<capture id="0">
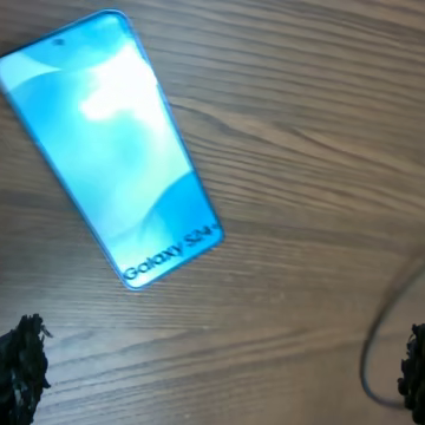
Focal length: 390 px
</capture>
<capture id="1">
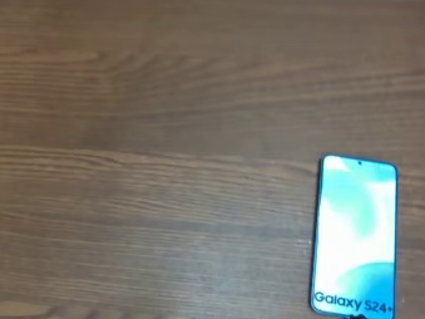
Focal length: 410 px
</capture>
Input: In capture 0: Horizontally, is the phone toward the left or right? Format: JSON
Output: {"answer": "left"}
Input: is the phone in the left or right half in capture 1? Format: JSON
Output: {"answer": "right"}
